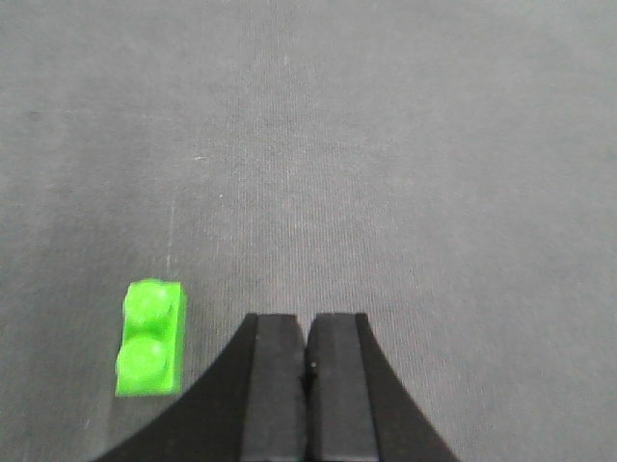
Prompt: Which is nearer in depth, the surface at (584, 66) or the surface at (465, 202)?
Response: surface at (465, 202)

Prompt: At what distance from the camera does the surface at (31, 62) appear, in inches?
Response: 15.6

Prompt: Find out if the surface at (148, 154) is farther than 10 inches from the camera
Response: Yep.

